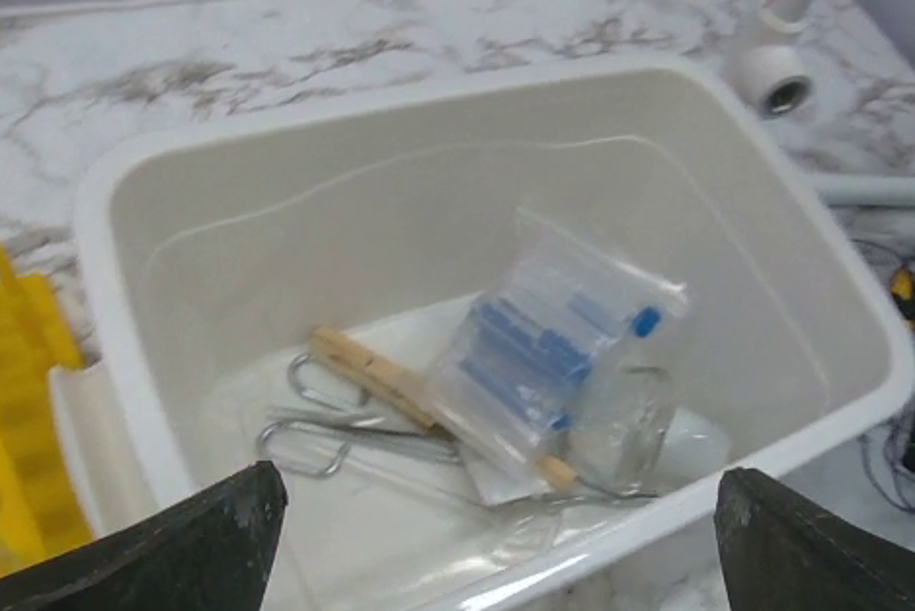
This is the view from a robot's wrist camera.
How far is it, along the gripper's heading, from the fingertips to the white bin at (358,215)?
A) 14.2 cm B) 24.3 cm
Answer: B)
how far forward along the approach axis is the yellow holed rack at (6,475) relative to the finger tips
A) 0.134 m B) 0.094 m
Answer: B)
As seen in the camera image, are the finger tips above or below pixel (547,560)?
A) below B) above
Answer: B)
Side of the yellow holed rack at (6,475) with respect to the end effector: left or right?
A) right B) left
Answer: B)
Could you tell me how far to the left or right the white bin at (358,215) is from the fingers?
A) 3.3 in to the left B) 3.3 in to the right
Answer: A)
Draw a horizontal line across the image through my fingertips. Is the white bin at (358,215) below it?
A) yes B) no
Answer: B)
